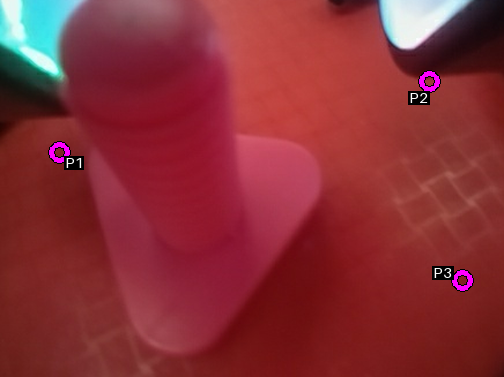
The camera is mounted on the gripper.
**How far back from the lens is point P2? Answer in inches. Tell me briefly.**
Point P2 sits about 4.1 inches away.

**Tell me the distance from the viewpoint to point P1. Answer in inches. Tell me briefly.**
Around 3.7 inches.

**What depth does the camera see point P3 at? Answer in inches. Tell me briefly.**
Its depth is about 3.1 inches.

